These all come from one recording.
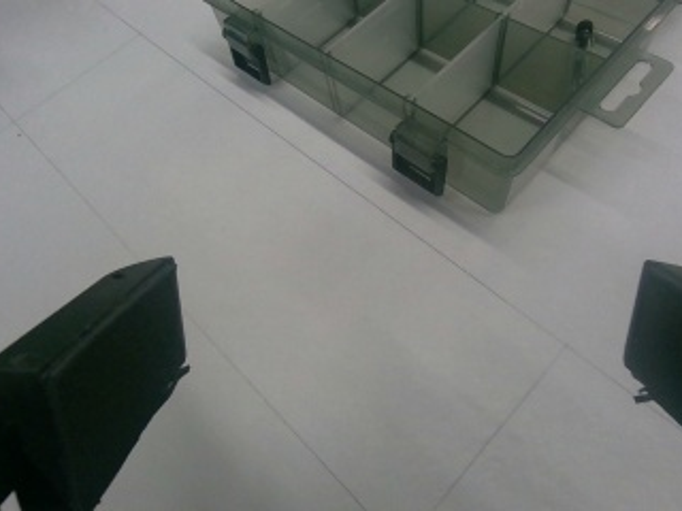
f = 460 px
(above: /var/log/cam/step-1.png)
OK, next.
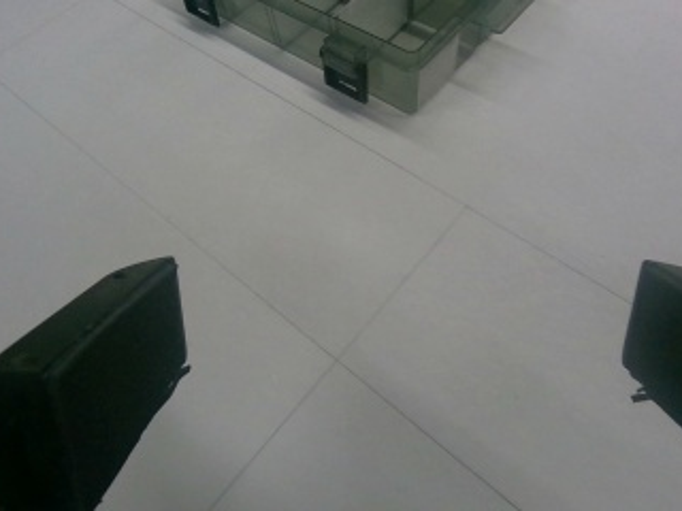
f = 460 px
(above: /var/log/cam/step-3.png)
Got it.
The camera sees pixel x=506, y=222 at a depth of 21.0 cm.
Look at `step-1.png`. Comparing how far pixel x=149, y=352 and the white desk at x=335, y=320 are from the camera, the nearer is pixel x=149, y=352.
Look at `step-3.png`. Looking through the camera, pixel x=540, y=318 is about 18.9 cm away.
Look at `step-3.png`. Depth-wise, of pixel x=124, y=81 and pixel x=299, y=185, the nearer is pixel x=299, y=185.
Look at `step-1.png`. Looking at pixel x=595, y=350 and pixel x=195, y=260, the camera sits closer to pixel x=595, y=350.
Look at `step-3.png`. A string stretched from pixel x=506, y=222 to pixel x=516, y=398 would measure 7.9 cm.
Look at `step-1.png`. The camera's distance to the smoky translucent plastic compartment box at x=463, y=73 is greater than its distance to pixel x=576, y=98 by 2.7 cm.
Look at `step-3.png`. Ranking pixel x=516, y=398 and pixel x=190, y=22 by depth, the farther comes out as pixel x=190, y=22.
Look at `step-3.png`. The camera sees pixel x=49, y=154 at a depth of 26.1 cm.
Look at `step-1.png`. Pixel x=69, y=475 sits 6.2 cm from the camera.
